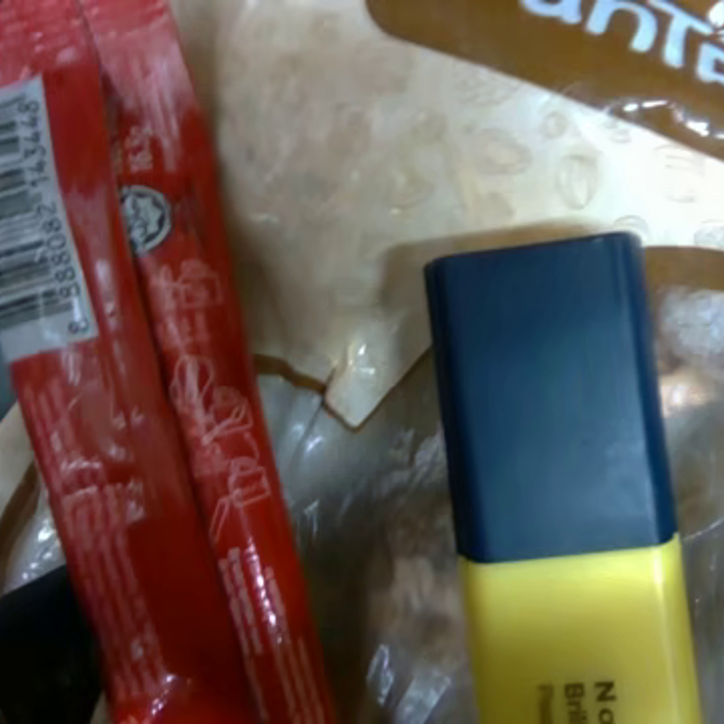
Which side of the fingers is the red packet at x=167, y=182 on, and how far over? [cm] Left 3.1 centimeters.
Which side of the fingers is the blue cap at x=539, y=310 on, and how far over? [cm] Right 0.9 centimeters.
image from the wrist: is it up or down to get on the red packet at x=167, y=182 Up.
